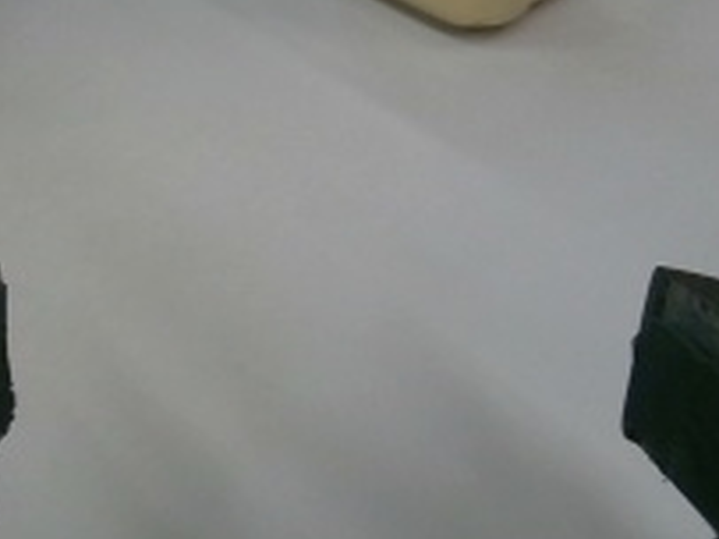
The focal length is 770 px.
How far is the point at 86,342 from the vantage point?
19.1 centimetres

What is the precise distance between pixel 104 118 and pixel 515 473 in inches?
6.44

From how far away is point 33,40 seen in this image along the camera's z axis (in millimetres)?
265

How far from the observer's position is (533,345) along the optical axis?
20.6cm

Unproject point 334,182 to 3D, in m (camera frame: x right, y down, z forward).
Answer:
(-0.008, -0.026, 0.236)

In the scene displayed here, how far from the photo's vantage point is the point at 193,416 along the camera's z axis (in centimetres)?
18.2

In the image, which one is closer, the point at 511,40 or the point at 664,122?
the point at 664,122

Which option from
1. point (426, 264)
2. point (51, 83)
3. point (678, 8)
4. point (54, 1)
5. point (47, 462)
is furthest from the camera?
point (678, 8)

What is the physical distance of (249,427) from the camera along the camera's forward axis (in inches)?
7.16

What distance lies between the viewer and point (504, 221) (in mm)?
233

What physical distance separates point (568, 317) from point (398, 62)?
11.4 centimetres

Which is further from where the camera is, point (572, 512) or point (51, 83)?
point (51, 83)

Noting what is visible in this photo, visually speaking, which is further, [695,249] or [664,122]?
[664,122]

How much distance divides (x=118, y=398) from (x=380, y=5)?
18.8 centimetres

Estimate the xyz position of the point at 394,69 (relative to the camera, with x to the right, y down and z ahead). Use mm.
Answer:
(11, -70, 273)

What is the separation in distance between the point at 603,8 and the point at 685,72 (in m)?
0.043

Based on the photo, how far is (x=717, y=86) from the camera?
283 millimetres

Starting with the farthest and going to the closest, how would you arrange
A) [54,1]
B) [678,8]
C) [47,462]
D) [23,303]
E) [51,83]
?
1. [678,8]
2. [54,1]
3. [51,83]
4. [23,303]
5. [47,462]

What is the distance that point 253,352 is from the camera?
0.195 meters

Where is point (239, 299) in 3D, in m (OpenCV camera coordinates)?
(-0.033, 0.008, 0.205)

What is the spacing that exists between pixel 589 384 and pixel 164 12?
0.198m

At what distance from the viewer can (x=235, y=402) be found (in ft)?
0.609

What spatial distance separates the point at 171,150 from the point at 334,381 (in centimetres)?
9.5
